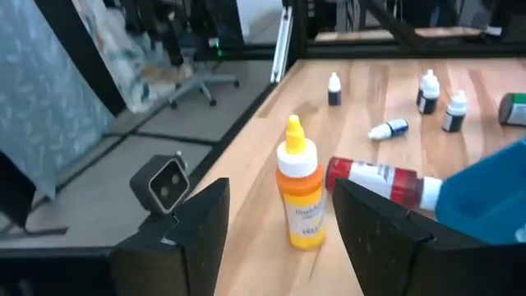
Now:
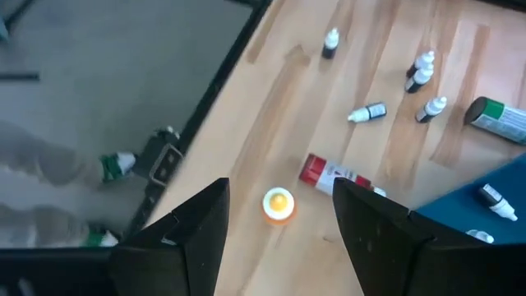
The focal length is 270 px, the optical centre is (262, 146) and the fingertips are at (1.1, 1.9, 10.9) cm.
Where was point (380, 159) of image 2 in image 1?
[420, 165]
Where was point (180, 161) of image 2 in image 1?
[188, 190]
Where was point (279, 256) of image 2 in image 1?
[314, 288]
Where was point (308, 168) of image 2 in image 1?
[332, 169]
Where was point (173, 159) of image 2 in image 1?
[177, 180]
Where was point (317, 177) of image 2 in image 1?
[346, 174]
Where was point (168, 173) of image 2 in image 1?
[172, 197]
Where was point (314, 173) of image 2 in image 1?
[341, 172]
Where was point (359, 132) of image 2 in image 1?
[385, 148]
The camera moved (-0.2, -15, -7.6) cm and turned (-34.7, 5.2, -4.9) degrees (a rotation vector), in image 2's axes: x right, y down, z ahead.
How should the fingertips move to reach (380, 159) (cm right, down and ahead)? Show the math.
Same point in image 1: (420, 165)
Lens distortion: small
Corrected for the turn = (420, 165) rotated by (34.7, -5.2, 4.9) degrees = (412, 5)
Disparity in y = 5 - 159 = -154 px
Pixels from centre = 5 - 146 = -141 px
Depth = (focal length * move down - pixels from centre * move ahead) / disparity = (270 * (-15) - (-141) * (-7.6)) / (-154) = (-4050 - 1071.6) / (-154) = -5121.6 / (-154) = 33.3 cm
Right of the camera = (x - centre x) * depth / focal length = (380 - 262) * 33.3 / 270 = 14.6 cm
Down from the camera = (y - centre y) * depth / focal length = (159 - 146) * 33.3 / 270 = 1.6 cm
From the fingertips = (right, down, depth) - fingertips = (14.6, 1.6, 33.3) - (1.1, 1.9, 10.9) = (13.5, -0.3, 22.4) cm
Is that point where the fingertips would close? no
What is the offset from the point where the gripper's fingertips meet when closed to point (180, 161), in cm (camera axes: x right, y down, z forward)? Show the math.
Same point in image 1: (188, 190)
Lens distortion: small
Corrected for the turn = (188, 190) rotated by (34.7, -5.2, 4.9) degrees = (155, 7)
Disparity in y = 7 - 161 = -154 px
Pixels from centre = 7 - 146 = -139 px
Depth = (focal length * move down - pixels from centre * move ahead) / disparity = (270 * (-15) - (-139) * (-7.6)) / (-154) = (-4050 - 1056.4) / (-154) = -5106.4 / (-154) = 33.2 cm
Right of the camera = (x - centre x) * depth / focal length = (180 - 262) * 33.2 / 270 = -10.1 cm
Down from the camera = (y - centre y) * depth / focal length = (161 - 146) * 33.2 / 270 = 1.8 cm
From the fingertips = (right, down, depth) - fingertips = (-10.1, 1.8, 33.2) - (1.1, 1.9, 10.9) = (-11.2, -0.1, 22.3) cm
Is that point where the fingertips would close? no
